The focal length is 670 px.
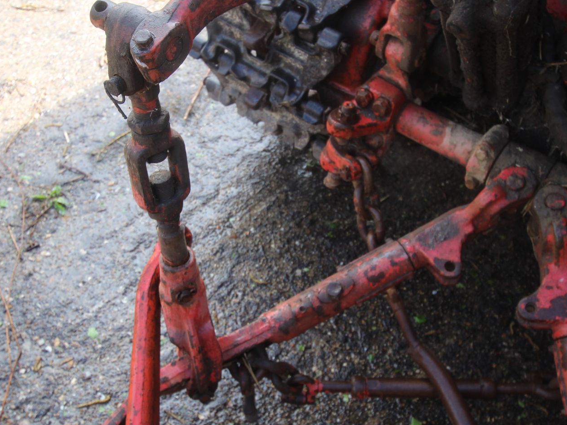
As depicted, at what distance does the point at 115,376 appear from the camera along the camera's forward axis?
8.18 feet

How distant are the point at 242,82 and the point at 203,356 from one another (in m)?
1.21

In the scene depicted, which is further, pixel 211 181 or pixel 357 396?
pixel 211 181

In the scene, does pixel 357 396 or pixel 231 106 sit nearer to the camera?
pixel 357 396

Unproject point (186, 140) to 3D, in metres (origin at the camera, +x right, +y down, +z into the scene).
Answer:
(-0.48, -0.36, 3.32)

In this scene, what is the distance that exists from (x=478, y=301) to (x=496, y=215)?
674 mm

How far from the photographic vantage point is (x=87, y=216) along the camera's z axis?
302 centimetres

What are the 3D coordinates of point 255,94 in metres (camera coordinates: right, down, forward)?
(-0.11, -0.46, 2.61)

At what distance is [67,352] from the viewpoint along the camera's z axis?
8.42 ft

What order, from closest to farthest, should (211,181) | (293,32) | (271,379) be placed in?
(271,379), (293,32), (211,181)

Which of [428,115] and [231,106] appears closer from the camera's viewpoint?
[428,115]

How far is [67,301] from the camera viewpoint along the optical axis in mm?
2722

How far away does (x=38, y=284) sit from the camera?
2772mm

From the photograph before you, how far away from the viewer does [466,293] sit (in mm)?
2713

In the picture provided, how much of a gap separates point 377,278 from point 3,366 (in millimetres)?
1485

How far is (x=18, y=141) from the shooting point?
329cm

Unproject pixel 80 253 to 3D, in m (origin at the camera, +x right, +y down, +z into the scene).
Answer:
(-0.88, 0.18, 2.89)

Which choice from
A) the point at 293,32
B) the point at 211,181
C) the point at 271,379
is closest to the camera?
the point at 271,379

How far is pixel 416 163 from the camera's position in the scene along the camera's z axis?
3.13 m

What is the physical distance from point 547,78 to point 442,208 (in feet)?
2.99

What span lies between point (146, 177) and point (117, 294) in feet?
4.46

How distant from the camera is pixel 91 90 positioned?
3.56 m

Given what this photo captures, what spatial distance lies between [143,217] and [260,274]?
0.64m
